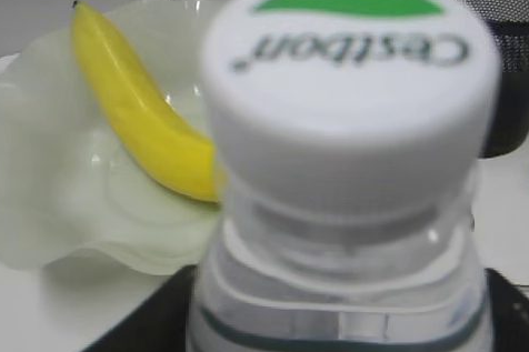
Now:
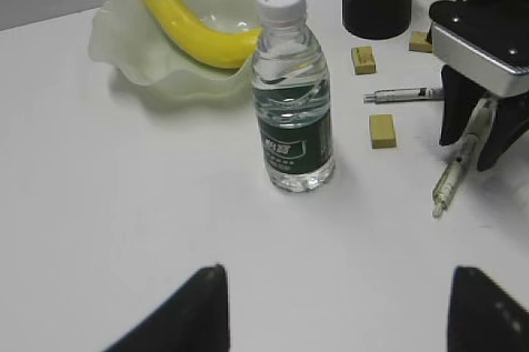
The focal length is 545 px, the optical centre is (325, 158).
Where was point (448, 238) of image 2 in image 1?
out of view
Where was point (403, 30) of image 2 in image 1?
[520, 143]
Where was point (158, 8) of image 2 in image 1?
[98, 79]
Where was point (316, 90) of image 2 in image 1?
out of view
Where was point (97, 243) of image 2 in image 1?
out of view
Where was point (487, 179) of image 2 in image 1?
out of view
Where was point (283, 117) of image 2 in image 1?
out of view
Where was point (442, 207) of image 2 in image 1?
out of view
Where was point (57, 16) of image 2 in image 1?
out of view
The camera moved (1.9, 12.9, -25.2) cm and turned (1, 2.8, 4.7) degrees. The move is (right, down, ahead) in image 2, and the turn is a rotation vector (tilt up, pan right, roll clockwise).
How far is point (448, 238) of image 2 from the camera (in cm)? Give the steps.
Same point in image 1: out of view, so can't triangulate
Estimated depth ≈ 41.8 cm
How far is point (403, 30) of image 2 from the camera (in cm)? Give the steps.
Same point in image 1: (520, 143)
Lens distortion: small
Corrected for the turn = (520, 143) rotated by (-1, -2.8, -4.7) degrees = (489, 138)
Shift in y = 138 - 30 = 108 px
Pixels from centre = 138 - 158 = -20 px
Depth = (focal length × move down - pixels from centre × move ahead) / shift = (545 × 12.9 - (-20) × (-25.2)) / 108 = (7030.5 - 504) / 108 = 6526.5 / 108 = 60.4 cm
